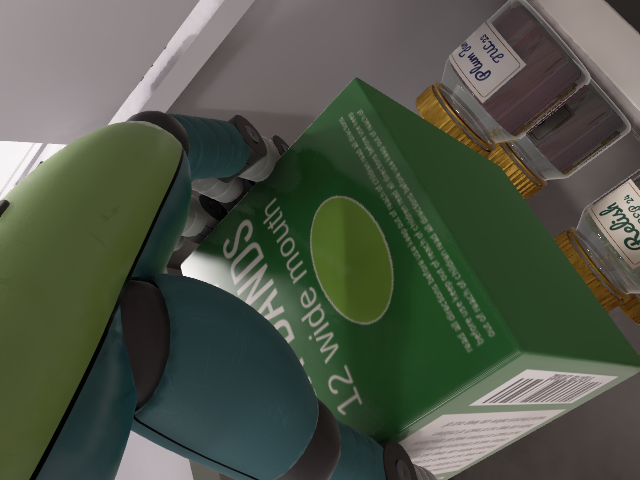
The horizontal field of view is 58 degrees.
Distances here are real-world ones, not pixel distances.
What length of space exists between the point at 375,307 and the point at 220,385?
0.220 feet

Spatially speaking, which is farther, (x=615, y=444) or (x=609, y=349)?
(x=615, y=444)

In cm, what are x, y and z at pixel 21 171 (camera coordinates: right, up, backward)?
(-63.0, 14.5, -123.0)

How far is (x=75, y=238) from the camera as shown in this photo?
0.09 metres

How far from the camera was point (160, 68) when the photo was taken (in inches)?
16.86

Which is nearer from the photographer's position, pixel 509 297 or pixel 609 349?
pixel 509 297

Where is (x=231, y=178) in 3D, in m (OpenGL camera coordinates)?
(-0.028, 0.020, -0.186)

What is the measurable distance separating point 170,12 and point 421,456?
323mm

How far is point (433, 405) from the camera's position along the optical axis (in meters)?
0.14

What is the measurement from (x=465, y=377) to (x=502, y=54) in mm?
260

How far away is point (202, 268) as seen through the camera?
214mm

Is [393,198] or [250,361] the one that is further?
[393,198]

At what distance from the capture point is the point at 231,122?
0.586ft

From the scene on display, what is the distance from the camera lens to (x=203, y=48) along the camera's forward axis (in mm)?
413

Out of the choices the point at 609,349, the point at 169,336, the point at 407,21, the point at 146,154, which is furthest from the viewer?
the point at 407,21

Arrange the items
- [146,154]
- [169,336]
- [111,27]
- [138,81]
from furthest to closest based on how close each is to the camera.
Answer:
[138,81] → [111,27] → [146,154] → [169,336]

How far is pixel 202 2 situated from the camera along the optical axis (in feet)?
1.33

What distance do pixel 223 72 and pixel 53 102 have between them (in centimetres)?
15.2

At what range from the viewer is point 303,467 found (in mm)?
117

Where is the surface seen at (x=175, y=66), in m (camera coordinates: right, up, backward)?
(-0.103, 0.124, -0.417)

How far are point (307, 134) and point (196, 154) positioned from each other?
0.05 m

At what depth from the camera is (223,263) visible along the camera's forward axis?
206 millimetres
